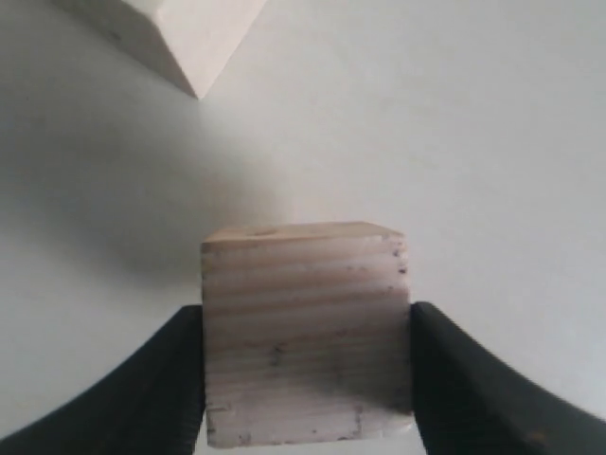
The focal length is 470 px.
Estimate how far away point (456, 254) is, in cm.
19.4
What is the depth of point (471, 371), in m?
0.08
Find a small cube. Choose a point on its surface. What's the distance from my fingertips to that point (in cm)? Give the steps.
Where the fingertips would meet: at (307, 340), depth ≈ 12.0 cm
Small cube: at (306, 305), depth ≈ 10.6 cm
Ahead = object depth − fingertip depth = 10.6 − 12.0 = -1.4 cm
Right of the fingertips ≈ -0.1 cm
Down from the fingertips ≈ -1.2 cm
Straight-line distance = √(ahead² + right² + down²) = √((-1.4)² + (-0.1)² + (-1.2)²) = 1.8 cm
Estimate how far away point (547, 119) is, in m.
0.20
